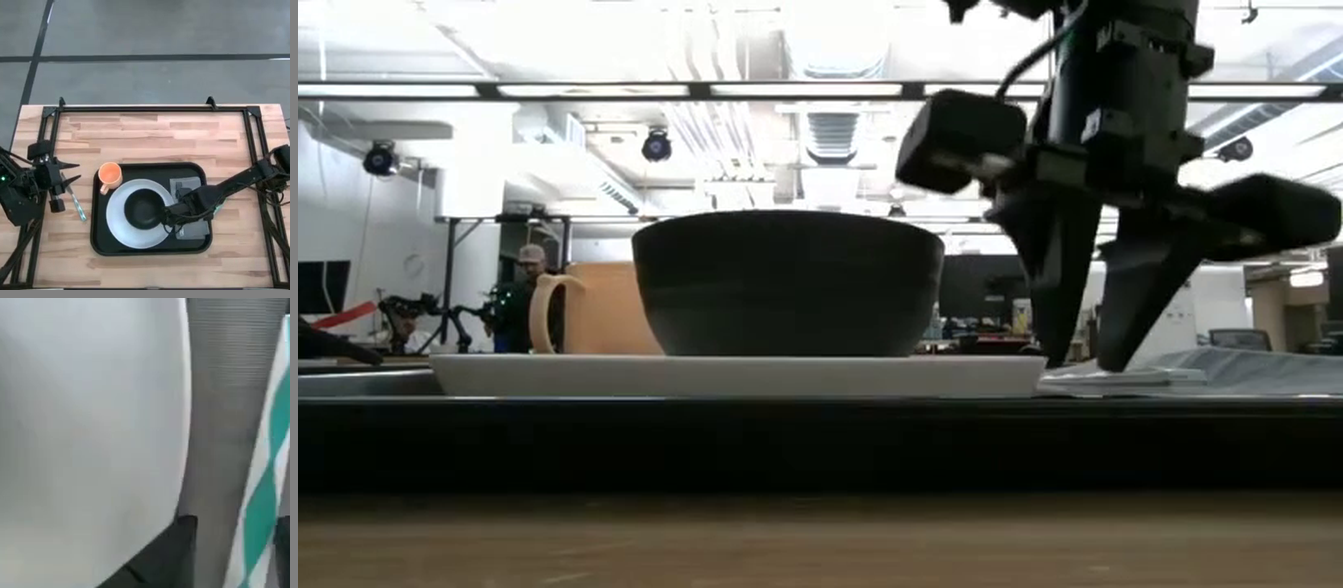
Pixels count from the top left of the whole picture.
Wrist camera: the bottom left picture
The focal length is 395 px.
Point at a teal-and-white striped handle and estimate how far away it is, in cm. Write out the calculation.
Location: (266, 472)
Endpoints: (243, 499), (278, 507)
Size in pixels = √((278 - 243)² + (507 - 499)²) = 36 px
Physical size ≈ 1.1 cm
Depth = focal length × physical size / size in pixels = 395 × 1.1 / 36 = 12.1 cm
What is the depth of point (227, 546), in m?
0.13
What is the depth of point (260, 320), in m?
0.10
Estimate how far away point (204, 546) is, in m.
0.13
